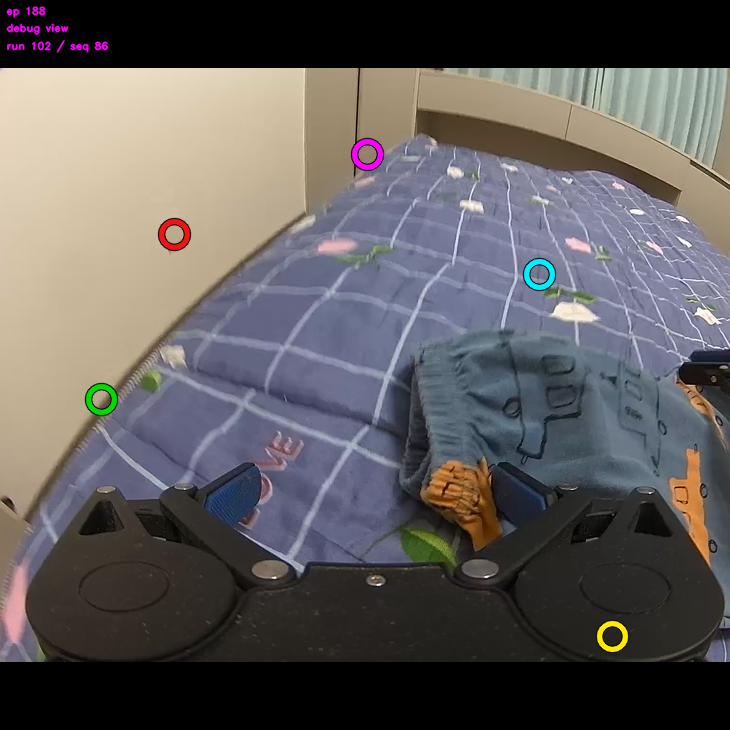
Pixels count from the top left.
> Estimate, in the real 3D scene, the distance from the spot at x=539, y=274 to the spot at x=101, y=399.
approx. 1094 mm
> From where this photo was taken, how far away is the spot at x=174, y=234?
approx. 986 mm
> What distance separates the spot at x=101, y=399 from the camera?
approx. 834 mm
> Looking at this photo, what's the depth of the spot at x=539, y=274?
approx. 348 mm
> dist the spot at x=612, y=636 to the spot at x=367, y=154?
approx. 1866 mm
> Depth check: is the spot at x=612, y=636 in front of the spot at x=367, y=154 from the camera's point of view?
yes
